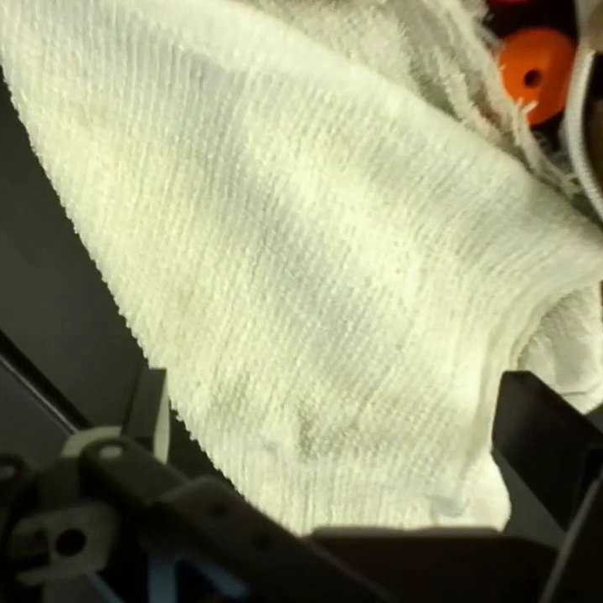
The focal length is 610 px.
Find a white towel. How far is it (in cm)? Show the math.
Position in the image: (284, 147)
Edge pixels: (130, 326), (515, 107)
Apparent size = √((515 − 130)² + (326 − 107)²) = 443 px
Actual size ≈ 17.8 cm
Distance from the camera = focal length × actual size ÷ apparent size = 610 × 17.8 ÷ 443 = 24.5 cm
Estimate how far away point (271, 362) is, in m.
0.278
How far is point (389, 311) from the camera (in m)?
0.254
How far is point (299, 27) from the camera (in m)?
0.223
